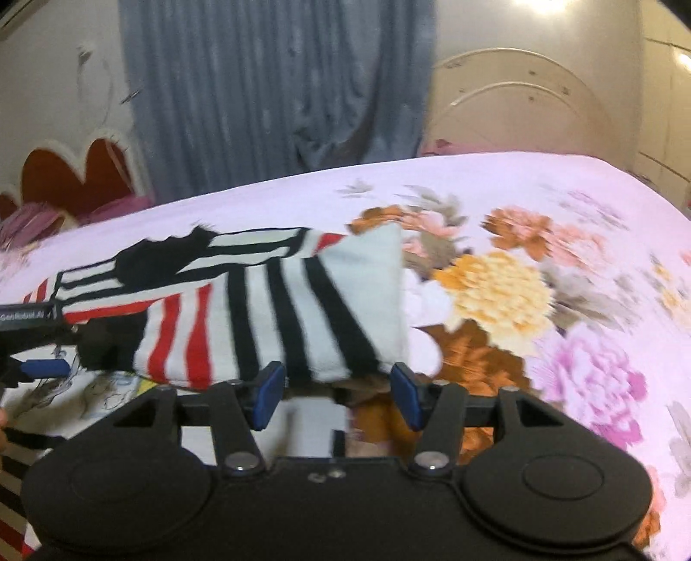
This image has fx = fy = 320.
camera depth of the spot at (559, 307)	23.0 cm
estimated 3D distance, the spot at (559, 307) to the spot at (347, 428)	20.4 cm
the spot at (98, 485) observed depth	3.9 cm
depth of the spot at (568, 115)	130.9 cm
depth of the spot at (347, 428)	17.8 cm
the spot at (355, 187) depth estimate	46.1 cm
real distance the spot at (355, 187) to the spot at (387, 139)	103.1 cm
